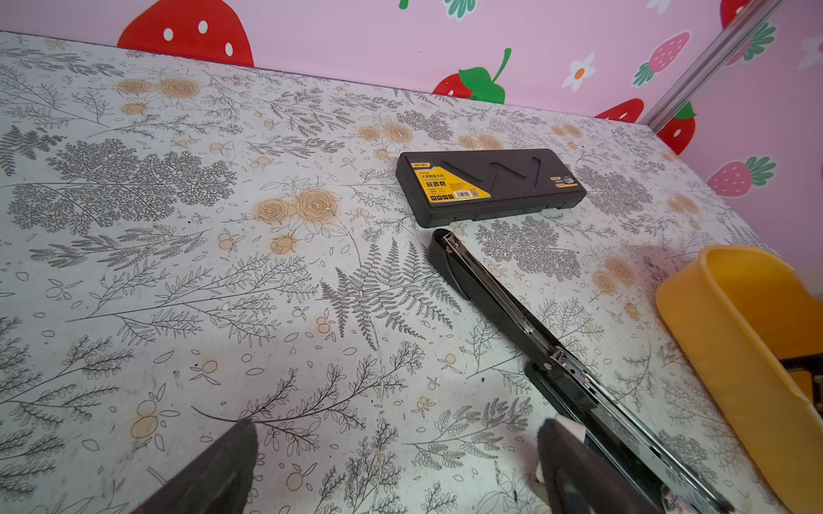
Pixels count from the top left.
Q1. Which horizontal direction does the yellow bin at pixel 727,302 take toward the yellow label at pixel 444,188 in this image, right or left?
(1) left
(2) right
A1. 1

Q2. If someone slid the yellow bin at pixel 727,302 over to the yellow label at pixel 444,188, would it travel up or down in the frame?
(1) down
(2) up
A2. 2

